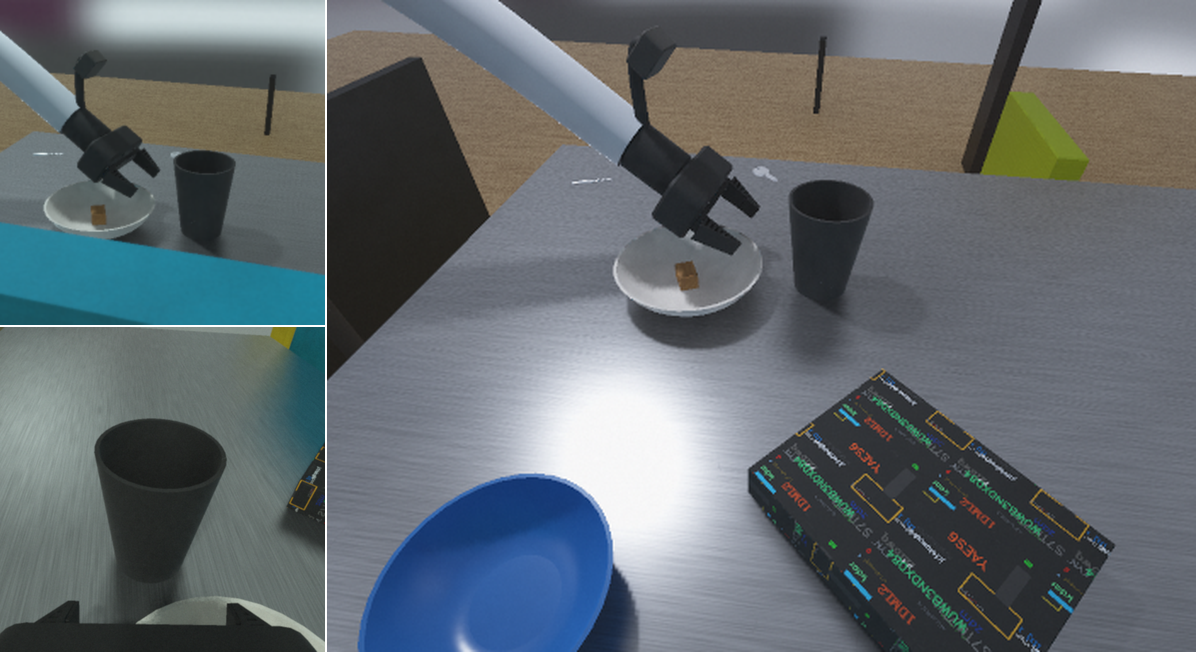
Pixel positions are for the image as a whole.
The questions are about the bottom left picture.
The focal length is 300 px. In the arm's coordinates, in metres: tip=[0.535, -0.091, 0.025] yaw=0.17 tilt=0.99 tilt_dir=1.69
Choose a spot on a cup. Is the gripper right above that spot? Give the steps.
Cup: pixel (151, 513)
Spot straight below the gripper: (148, 643)
Offset right in the picture ≈ -0.004 m
Offset up in the picture ≈ 0.048 m
Picture right, in the arm's axes = (cos(yaw), sin(yaw)) = (cos(0.17), sin(0.17)) = (0.986, 0.169)
Picture up, in the arm's axes = (-sin(yaw), cos(yaw)) = (-0.169, 0.986)
Move = offset right × picture right + offset up × picture up = -0.004 × (0.986, 0.169) + 0.048 × (-0.169, 0.986) = (-0.012, 0.047) m
New position = tip + move = (0.535, -0.091) + (-0.012, 0.047) = (0.523, -0.044) m
Distance to move = √((-0.012)² + 0.047²) = 0.049 m
Lined up (within 0.02 m)? 0.049 ≥ 0.02, so no
